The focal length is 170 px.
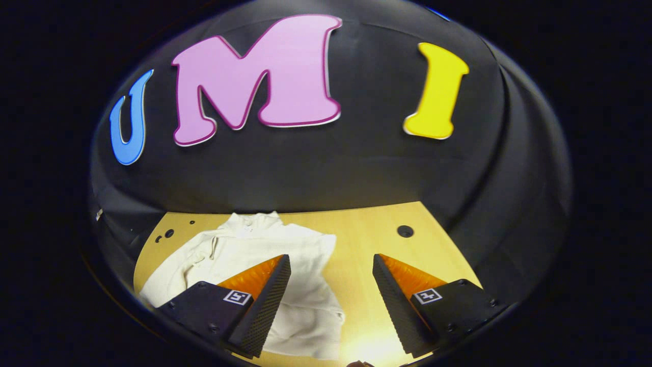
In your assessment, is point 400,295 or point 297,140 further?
point 297,140

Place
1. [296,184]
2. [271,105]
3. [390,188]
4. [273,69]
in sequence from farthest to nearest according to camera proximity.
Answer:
[390,188], [296,184], [271,105], [273,69]

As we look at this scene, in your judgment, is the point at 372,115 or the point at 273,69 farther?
the point at 372,115

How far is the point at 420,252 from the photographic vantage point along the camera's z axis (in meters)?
0.369

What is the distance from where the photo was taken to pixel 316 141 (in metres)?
0.330

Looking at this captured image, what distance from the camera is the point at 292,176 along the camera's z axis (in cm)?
39.6

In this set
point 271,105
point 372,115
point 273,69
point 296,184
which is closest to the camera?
point 273,69

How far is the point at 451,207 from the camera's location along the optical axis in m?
0.529

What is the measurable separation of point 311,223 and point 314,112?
0.360 m

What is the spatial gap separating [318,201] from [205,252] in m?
0.390

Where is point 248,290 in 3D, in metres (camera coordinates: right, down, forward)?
(-0.051, 0.076, 0.077)

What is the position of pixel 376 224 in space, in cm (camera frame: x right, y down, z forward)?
(15.5, 13.0, 48.1)

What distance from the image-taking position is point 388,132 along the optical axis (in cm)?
33.4

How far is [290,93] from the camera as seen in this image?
0.240m

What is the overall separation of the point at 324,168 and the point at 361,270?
299 millimetres

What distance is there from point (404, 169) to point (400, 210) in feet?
0.614

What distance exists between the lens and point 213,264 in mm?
311

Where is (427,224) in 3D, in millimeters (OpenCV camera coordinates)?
(335, 139, 459)

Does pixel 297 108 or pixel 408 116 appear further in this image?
pixel 408 116

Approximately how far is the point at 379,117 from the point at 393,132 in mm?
57

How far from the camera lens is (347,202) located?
0.509 m

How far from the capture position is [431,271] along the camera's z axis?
30.8 cm

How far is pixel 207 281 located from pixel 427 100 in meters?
0.725
